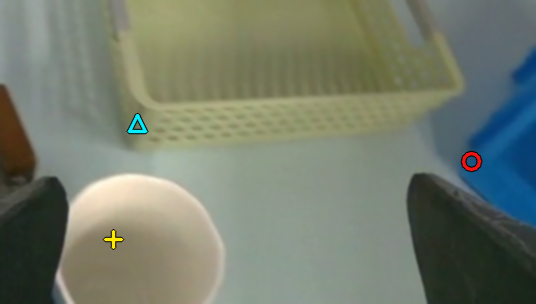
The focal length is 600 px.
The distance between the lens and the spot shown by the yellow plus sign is 31.8 centimeters.
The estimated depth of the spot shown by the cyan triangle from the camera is 42.1 centimeters.
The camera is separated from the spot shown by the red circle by 54.1 centimeters.
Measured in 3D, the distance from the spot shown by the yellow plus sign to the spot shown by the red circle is 34.7 centimeters.
